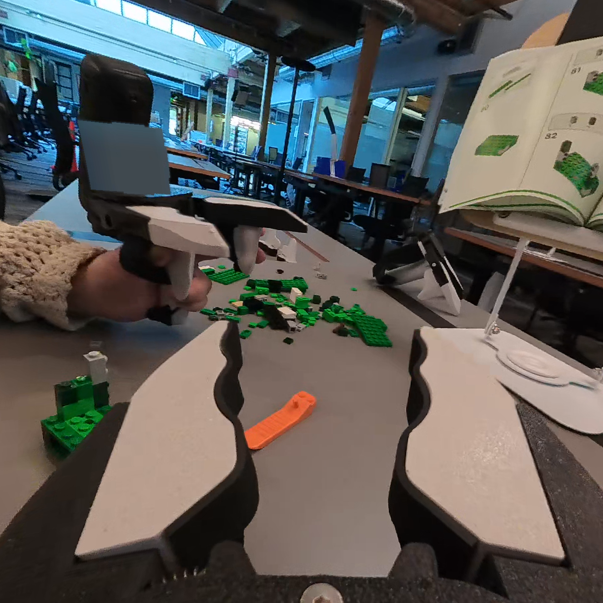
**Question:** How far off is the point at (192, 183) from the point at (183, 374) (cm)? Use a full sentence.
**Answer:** Measured point to point, the point at (183, 374) and the point at (192, 183) are 403.4 cm apart.

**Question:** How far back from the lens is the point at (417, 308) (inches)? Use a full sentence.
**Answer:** The estimated depth of the point at (417, 308) from the camera is 23.3 in.

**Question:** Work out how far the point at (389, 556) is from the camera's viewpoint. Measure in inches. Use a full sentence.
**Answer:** The point at (389, 556) appears at a camera distance of 6.6 in.

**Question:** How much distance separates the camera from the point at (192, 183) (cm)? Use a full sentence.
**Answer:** Along the camera's viewing axis, the point at (192, 183) is 384.6 cm out.

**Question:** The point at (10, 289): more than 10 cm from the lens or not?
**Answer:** yes

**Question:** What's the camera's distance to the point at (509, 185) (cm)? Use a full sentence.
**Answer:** Seen from the camera, the point at (509, 185) lies at a depth of 37.3 cm.

